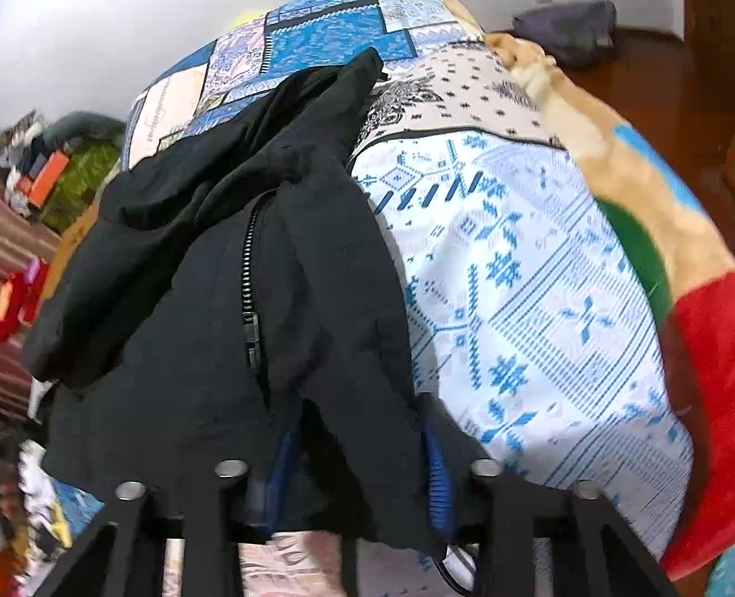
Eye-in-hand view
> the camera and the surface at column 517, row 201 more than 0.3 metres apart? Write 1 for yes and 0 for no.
0
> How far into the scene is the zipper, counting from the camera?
Approximately 0.125 metres
